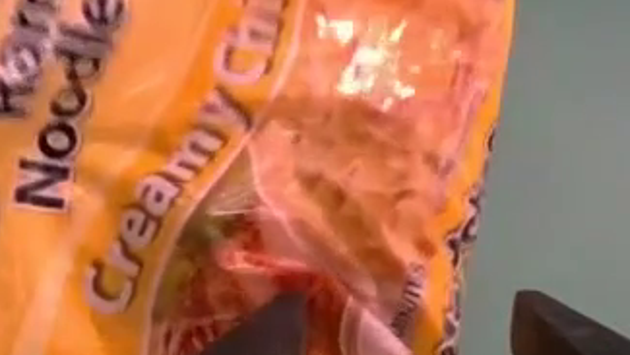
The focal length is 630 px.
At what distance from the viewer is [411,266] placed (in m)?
0.109

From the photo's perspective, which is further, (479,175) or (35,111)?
(479,175)

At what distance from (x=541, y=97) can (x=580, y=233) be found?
0.039m

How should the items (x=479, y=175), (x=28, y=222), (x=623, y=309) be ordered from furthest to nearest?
1. (x=623, y=309)
2. (x=479, y=175)
3. (x=28, y=222)

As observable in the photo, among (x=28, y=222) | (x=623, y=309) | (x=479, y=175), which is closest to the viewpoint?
(x=28, y=222)

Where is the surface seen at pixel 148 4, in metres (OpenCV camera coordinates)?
(-0.027, -0.028, 0.108)

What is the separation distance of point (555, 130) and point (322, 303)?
3.81 inches

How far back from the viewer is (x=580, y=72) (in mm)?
174

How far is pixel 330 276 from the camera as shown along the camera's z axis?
4.21 inches

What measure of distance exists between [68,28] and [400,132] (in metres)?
0.057

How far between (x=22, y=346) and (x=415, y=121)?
2.97 inches

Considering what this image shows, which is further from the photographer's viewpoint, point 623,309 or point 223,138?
point 623,309

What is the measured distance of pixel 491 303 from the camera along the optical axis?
15.8 centimetres

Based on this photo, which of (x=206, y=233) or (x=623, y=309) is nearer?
(x=206, y=233)

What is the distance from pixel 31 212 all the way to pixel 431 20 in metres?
0.077

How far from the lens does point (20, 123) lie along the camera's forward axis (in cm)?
10.3

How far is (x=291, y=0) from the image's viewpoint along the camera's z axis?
11.3 cm

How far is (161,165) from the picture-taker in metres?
0.107

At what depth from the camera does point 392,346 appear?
0.338 feet

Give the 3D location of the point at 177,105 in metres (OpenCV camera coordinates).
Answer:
(-0.023, -0.012, 0.108)

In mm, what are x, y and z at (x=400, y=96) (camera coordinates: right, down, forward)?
(16, -15, 115)

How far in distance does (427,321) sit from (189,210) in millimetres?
45

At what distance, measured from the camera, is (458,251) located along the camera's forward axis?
117 mm
